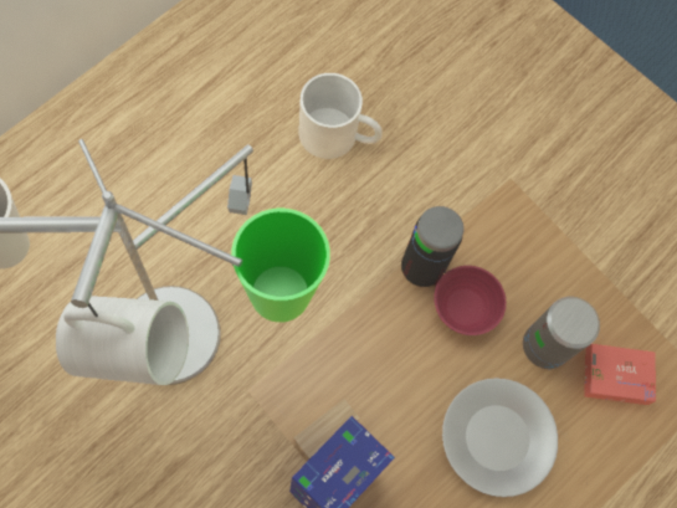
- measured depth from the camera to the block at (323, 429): 42.9 inches.
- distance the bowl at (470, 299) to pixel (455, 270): 2.0 inches.
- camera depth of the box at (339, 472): 36.4 inches.
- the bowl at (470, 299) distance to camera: 46.3 inches.
